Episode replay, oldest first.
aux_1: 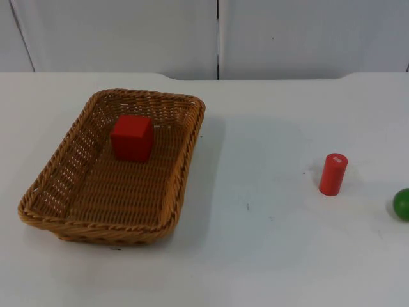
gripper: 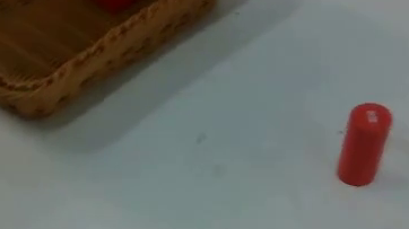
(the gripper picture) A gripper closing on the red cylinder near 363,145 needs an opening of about 2.9 centimeters.
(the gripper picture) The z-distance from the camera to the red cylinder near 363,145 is 48.5 centimeters.
